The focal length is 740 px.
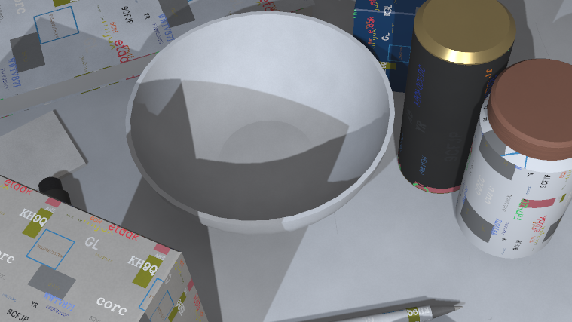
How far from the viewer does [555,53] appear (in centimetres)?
54.4

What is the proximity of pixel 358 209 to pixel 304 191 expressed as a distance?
0.121 feet

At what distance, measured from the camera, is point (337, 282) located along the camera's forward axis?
45.2 centimetres

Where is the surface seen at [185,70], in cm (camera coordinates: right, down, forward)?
(-6.8, -6.1, 50.3)

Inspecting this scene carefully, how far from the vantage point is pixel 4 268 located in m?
0.283

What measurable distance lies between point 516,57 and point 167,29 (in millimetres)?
258

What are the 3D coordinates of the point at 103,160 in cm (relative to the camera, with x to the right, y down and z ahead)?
(-12.5, 0.0, 51.4)

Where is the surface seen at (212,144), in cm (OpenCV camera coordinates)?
(-5.0, -1.1, 50.9)

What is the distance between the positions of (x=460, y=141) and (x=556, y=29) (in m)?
0.186

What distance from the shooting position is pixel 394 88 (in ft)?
1.735

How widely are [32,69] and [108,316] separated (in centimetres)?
31.8

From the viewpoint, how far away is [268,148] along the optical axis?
1.660 ft

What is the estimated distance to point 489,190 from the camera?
1.324 feet

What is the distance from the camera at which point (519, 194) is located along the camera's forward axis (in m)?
0.389

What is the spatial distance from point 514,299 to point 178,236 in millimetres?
211

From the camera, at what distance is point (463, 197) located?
0.440 m

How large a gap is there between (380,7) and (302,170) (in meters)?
0.117

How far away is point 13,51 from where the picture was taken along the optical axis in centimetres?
54.9
